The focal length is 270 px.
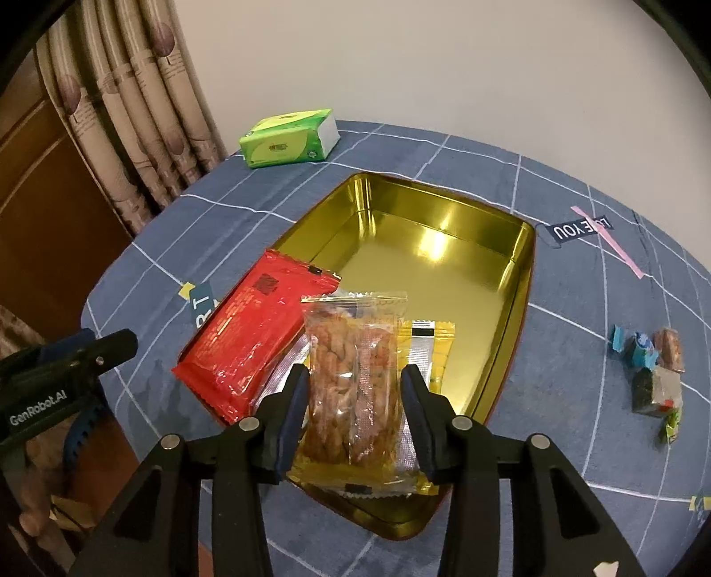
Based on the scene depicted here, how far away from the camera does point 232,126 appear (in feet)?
2.078

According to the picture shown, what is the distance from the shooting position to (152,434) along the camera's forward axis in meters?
0.164

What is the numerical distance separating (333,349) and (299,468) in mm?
53

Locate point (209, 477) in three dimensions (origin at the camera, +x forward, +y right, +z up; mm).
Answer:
(62, -44, -54)

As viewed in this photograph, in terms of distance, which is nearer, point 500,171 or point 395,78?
point 500,171

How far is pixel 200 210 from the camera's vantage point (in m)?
0.343

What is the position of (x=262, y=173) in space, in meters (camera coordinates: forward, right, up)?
(0.369, -0.140, 0.194)

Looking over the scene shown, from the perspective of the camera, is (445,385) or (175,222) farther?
(175,222)

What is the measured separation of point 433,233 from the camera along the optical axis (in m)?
0.248

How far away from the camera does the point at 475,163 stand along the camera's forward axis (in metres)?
0.324

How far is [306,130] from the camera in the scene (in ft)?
1.050

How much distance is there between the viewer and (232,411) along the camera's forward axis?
0.432 feet

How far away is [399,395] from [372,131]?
1.487 ft

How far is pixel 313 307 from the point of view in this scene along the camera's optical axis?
0.417ft

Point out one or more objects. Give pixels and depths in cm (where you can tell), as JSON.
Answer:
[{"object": "yellow packet", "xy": [433, 351], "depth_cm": 13.7}, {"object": "curtain", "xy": [129, 116]}, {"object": "green tissue pack", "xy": [289, 138], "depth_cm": 33.4}, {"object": "gold tray", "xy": [517, 306]}, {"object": "red packet", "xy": [253, 337], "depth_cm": 14.9}]

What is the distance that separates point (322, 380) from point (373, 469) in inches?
1.65

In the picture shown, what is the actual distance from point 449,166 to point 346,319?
305 millimetres

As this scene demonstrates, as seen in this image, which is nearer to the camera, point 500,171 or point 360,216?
point 360,216
